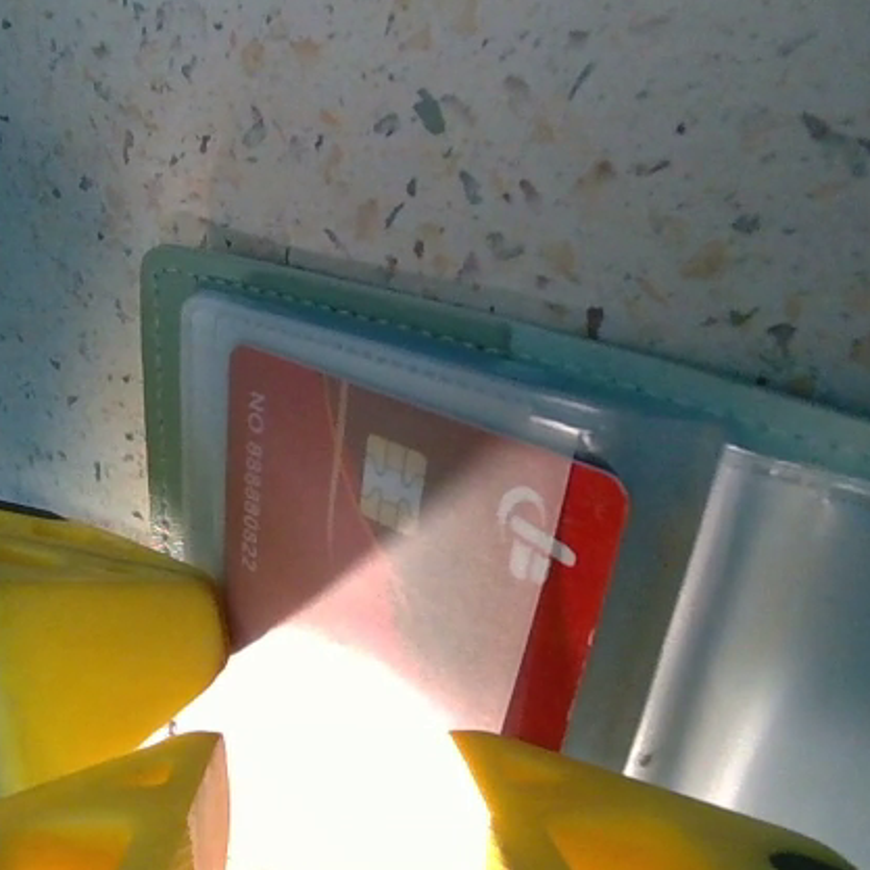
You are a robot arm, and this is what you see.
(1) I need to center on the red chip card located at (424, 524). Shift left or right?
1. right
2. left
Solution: 1. right
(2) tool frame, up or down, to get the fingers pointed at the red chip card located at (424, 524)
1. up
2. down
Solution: 1. up
